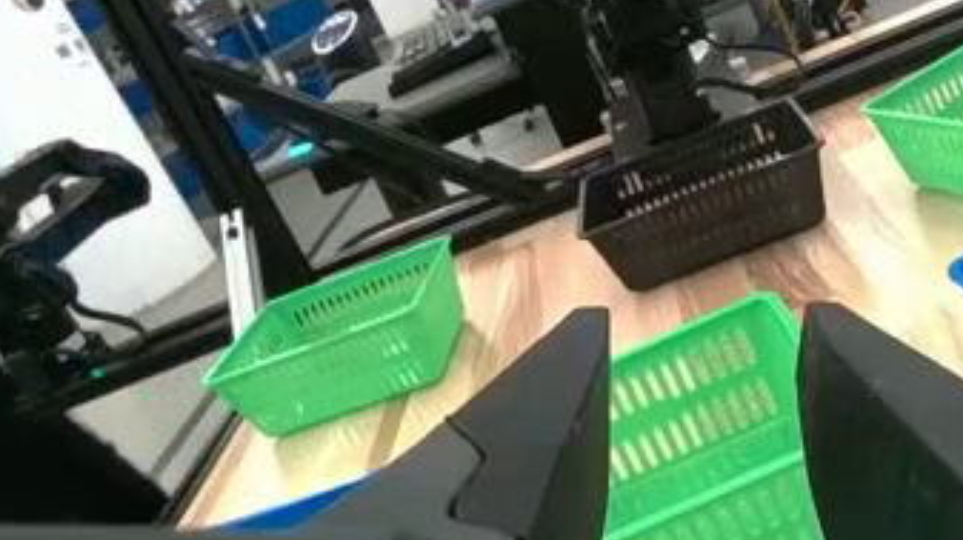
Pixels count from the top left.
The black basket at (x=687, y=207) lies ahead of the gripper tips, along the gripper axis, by 42 centimeters.
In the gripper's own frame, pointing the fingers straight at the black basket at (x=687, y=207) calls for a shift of 3 centimeters right and 15 centimeters down.
